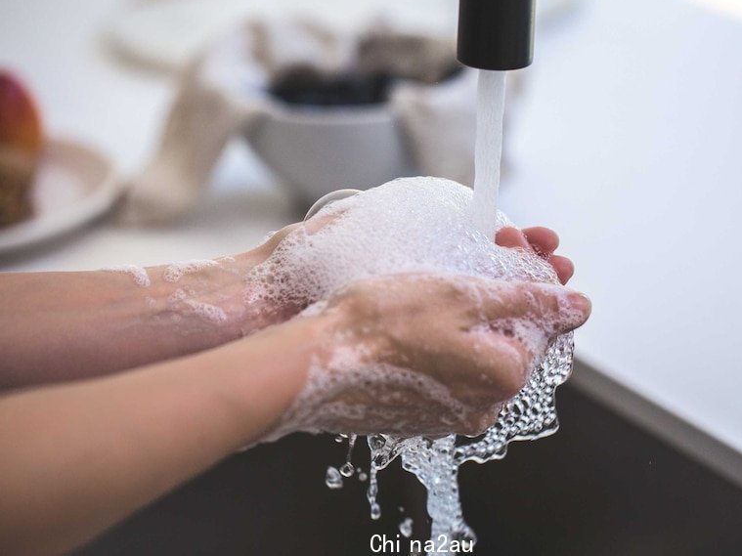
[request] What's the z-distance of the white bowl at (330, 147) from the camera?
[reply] 1141 mm
